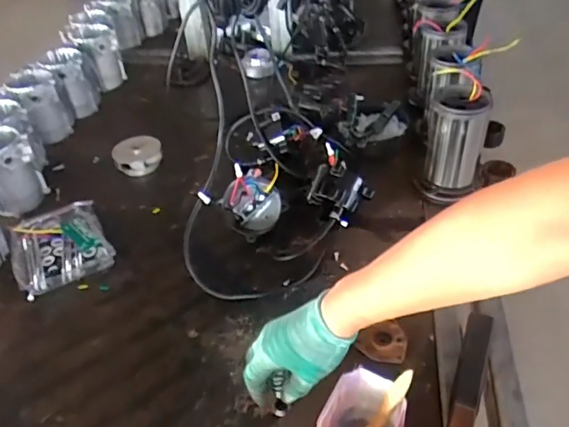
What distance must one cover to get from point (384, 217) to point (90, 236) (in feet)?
1.621

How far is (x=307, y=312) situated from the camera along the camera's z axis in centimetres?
54.5

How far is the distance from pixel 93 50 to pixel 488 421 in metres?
1.151

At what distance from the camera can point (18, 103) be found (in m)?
1.008

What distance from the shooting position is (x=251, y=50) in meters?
1.312

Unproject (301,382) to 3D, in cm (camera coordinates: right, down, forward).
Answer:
(1.8, 18.6, 55.6)

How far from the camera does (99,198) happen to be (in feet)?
3.161

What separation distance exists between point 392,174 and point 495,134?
0.211 m

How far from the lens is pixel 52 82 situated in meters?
1.052

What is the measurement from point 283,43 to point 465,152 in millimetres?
681

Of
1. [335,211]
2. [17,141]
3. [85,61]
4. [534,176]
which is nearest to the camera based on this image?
[534,176]

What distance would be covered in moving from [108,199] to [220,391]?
474 millimetres

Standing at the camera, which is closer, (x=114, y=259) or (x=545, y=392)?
(x=114, y=259)

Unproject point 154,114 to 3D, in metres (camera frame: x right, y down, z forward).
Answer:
(-0.284, -0.215, 1.102)

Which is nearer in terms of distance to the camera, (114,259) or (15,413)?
(15,413)

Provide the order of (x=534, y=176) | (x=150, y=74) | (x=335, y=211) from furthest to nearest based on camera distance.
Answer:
(x=150, y=74), (x=335, y=211), (x=534, y=176)

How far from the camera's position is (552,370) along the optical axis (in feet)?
4.166

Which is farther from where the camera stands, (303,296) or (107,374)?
(303,296)

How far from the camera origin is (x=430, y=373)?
0.629m

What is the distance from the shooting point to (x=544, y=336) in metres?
1.276

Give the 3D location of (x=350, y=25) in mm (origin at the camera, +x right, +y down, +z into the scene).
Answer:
(182, -514, 1373)

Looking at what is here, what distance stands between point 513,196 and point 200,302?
0.485 meters

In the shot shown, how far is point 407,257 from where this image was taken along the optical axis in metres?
0.463
